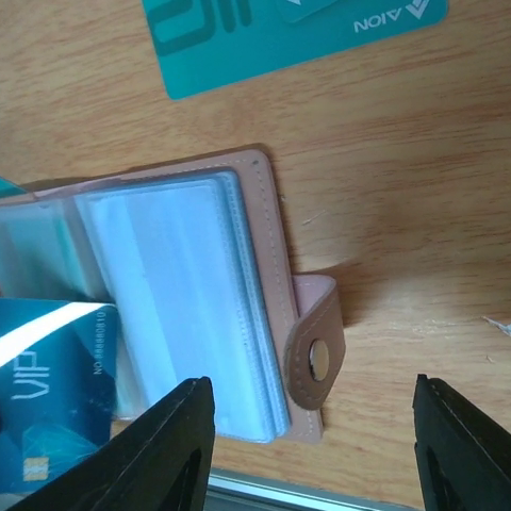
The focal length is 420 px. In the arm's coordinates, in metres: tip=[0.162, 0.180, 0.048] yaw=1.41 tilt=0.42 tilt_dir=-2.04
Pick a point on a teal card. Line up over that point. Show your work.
Teal card: pixel (211, 43)
Spot straight below the gripper: (323, 386)
Offset right in the image: about -0.049 m
Offset up in the image: about 0.082 m
Image right, in the arm's axes = (cos(yaw), sin(yaw)) = (cos(1.41), sin(1.41)) = (0.160, 0.987)
Image up, in the arm's axes = (-sin(yaw), cos(yaw)) = (-0.987, 0.160)
Move = offset right * image right + offset up * image up = -0.049 * (0.160, 0.987) + 0.082 * (-0.987, 0.160) = (-0.089, -0.035) m
Goal = tip + move = (0.162, 0.180) + (-0.089, -0.035) = (0.073, 0.145) m
Length of the move = sqrt((-0.089)^2 + (-0.035)^2) = 0.096 m
Lined up to begin with (within 0.02 m)? 0.096 >= 0.02, so no
